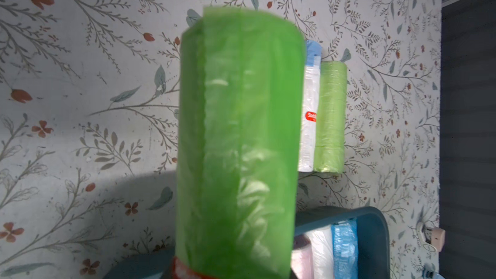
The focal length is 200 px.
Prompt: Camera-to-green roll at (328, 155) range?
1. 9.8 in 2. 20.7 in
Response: 1.

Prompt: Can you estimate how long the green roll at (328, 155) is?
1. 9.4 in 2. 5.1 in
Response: 2.

